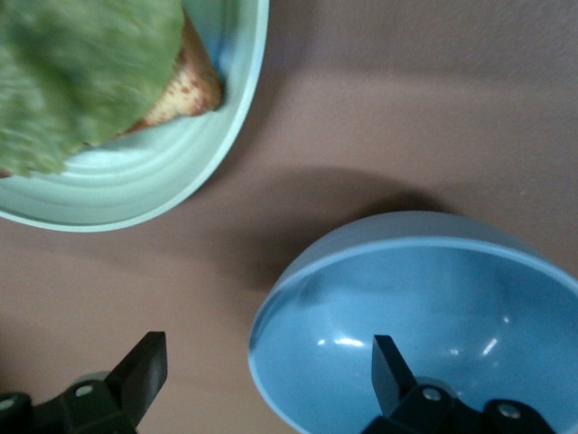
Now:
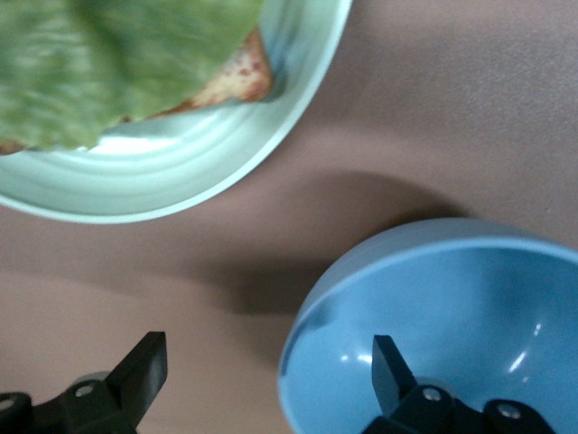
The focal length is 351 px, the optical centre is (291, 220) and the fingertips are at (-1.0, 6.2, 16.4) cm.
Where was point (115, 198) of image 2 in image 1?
[104, 208]
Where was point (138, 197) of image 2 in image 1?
[122, 206]
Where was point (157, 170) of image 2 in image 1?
[136, 179]
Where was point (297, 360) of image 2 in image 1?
[269, 340]
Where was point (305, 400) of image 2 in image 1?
[282, 379]
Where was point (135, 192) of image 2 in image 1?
[120, 200]
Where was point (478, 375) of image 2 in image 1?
[455, 360]
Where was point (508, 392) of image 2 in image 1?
[481, 377]
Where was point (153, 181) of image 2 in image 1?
[134, 189]
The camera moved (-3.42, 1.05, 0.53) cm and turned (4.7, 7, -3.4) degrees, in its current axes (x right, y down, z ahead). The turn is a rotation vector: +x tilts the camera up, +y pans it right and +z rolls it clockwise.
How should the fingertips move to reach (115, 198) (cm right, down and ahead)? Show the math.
In image 1: (104, 208)
Lens distortion: small
With the camera's turn undone = (104, 208) rotated by (-4.7, -7, 3.4) degrees = (45, 224)
Disparity in x = 45 - 115 = -70 px
Pixels from centre = 45 - 291 = -246 px
Depth = (focal length * move right - pixels from centre * move ahead) / disparity = (351 * (-3.42) - (-246) * 0.53) / (-70) = (-1200.42 - (-130.38)) / (-70) = -1070.04 / (-70) = 15.3 cm
Right of the camera = (x - centre x) * depth / focal length = (115 - 291) * 15.3 / 351 = -7.7 cm
Down from the camera = (y - centre y) * depth / focal length = (198 - 220) * 15.3 / 351 = -1.0 cm
From the fingertips = (right, down, depth) - fingertips = (-7.7, -1.0, 15.3) - (-1.0, 6.2, 16.4) = (-6.7, -7.2, -1.1) cm
Would the fingertips close on that exact spot? no
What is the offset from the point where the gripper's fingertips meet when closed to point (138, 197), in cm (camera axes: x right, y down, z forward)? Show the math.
In image 1: (122, 206)
Lens distortion: small
With the camera's turn undone = (122, 206) rotated by (-4.7, -7, 3.4) degrees = (66, 223)
Disparity in x = 66 - 138 = -72 px
Pixels from centre = 66 - 291 = -225 px
Depth = (focal length * move right - pixels from centre * move ahead) / disparity = (351 * (-3.42) - (-225) * 0.53) / (-72) = (-1200.42 - (-119.25)) / (-72) = -1081.17 / (-72) = 15.0 cm
Right of the camera = (x - centre x) * depth / focal length = (138 - 291) * 15.0 / 351 = -6.5 cm
Down from the camera = (y - centre y) * depth / focal length = (197 - 220) * 15.0 / 351 = -1.0 cm
From the fingertips = (right, down, depth) - fingertips = (-6.5, -1.0, 15.0) - (-1.0, 6.2, 16.4) = (-5.5, -7.2, -1.4) cm
Would the fingertips close on that exact spot? no
